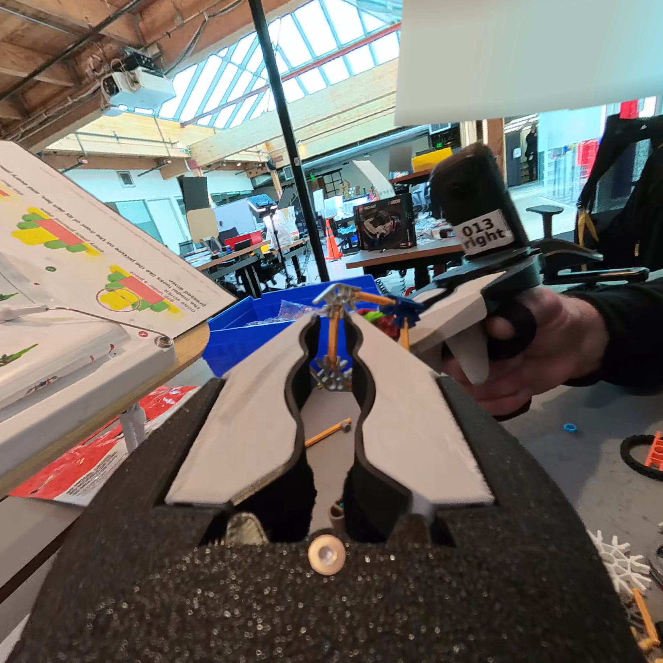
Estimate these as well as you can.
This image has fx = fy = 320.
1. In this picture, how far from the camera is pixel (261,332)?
It's about 0.490 m away.
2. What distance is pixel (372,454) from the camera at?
0.071 m from the camera.
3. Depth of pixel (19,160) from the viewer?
0.327 m.
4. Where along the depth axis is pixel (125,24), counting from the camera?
Looks like 3.836 m.
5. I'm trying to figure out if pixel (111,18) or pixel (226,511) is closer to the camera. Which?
Pixel (226,511) is closest.
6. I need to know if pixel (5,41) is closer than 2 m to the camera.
Nope
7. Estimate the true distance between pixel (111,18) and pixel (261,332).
The distance is about 4.436 m.
